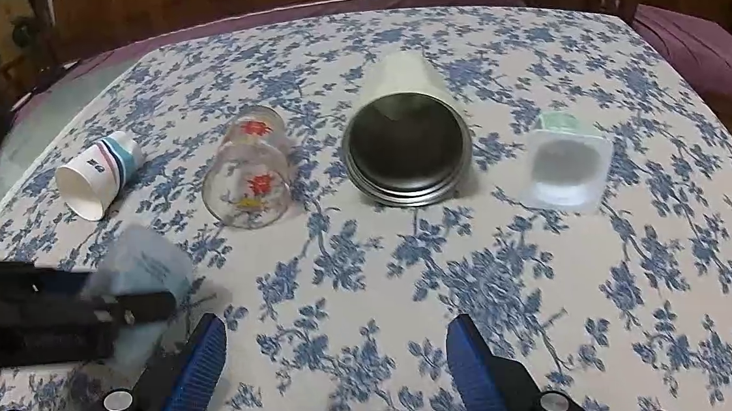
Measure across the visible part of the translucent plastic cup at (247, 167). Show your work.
True size ≈ 6.1 cm
Edge pixels: (210, 167), (289, 167)
Size in pixels = 289 − 210 = 79 px
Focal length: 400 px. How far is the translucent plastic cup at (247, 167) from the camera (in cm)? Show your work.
Distance from the camera = focal length × true size ÷ size in pixels = 400 × 6.1 ÷ 79 = 30.9 cm
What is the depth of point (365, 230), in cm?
28.7
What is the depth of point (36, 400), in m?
0.22
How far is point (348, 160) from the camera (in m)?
0.28
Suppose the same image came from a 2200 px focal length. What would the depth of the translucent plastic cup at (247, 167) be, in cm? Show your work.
Distance from the camera = focal length × true size ÷ size in pixels = 2200 × 6.1 ÷ 79 = 169.9 cm
